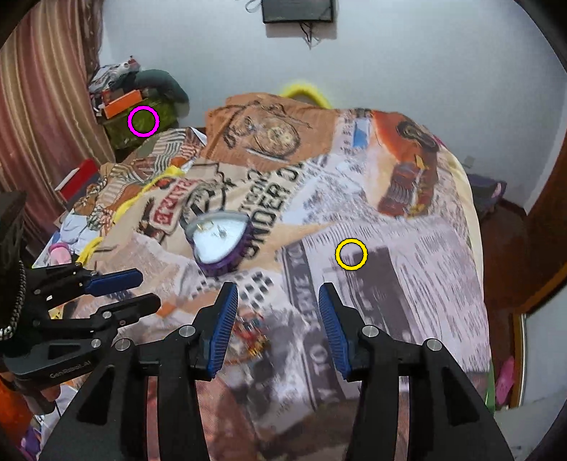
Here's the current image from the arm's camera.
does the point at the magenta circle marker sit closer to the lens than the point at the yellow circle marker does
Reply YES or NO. NO
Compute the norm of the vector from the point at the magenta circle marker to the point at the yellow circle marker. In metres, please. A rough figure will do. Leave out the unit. 1.63
